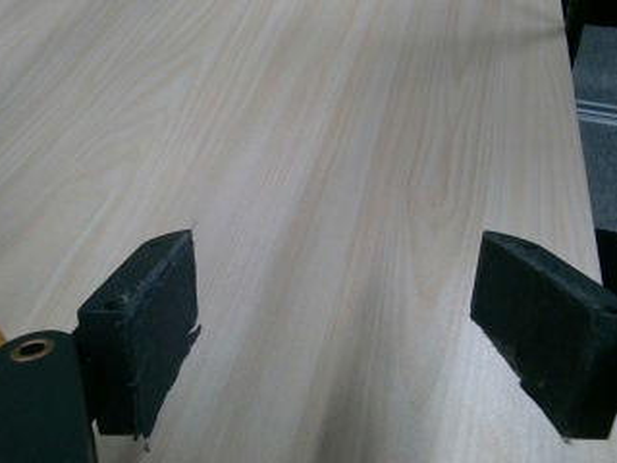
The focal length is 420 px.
Estimate the distance that separates the surface at (x=292, y=438) and the surface at (x=224, y=288). (Unit: cm) Answer in JSON.
Answer: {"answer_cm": 6.6}
At what distance from the camera does the surface at (x=105, y=369) appear, in cm? Answer in JSON.
Answer: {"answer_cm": 6.8}
Check whether the surface at (x=292, y=438) lies at a greater depth than the surface at (x=155, y=301). Answer in JSON.
Answer: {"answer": true}
How far back from the lens is the surface at (x=224, y=288), in cm? Answer in JSON.
Answer: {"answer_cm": 17.7}
29 cm — is the surface at (x=376, y=217) closer than that to the camera? Answer in JSON.
Answer: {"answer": true}
Please report the distance between the lens and the surface at (x=228, y=404). (Unit: cm) Answer in JSON.
Answer: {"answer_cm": 15.0}
